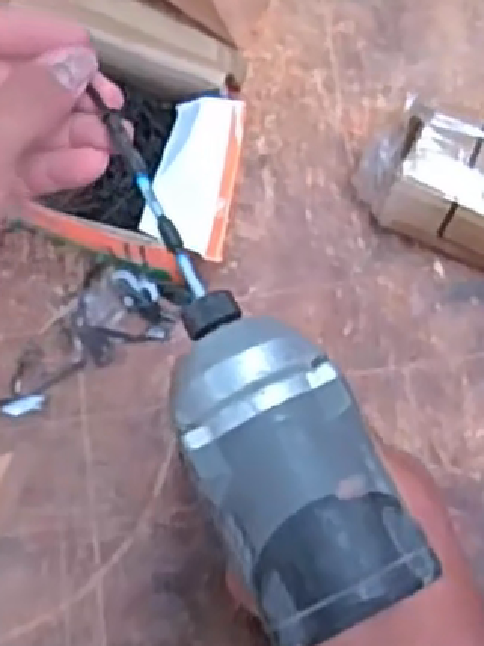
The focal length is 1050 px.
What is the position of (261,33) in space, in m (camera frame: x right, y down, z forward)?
(0.012, -0.176, 0.628)

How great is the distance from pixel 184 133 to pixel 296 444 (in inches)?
10.54

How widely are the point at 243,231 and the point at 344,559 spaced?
309 mm

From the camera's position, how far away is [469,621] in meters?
0.392

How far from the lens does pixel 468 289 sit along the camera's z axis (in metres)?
0.584

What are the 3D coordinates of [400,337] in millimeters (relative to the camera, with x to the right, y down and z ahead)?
(87, 7, 579)

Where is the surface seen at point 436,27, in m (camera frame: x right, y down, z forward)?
(0.118, -0.178, 0.624)

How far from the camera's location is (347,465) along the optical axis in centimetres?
33.3

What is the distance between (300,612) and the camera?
1.056 ft

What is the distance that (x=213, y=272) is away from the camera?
0.592m

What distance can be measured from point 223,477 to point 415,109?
29.9 centimetres

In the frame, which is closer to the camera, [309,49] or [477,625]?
[477,625]

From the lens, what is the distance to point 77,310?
0.585 metres

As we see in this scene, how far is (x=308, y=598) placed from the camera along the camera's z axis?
12.65 inches

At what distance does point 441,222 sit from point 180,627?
0.817ft

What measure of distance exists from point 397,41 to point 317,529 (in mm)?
385

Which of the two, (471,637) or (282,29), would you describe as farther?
(282,29)

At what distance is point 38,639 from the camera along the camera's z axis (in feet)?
1.829

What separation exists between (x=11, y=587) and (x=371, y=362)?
226mm

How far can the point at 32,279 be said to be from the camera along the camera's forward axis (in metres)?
0.601
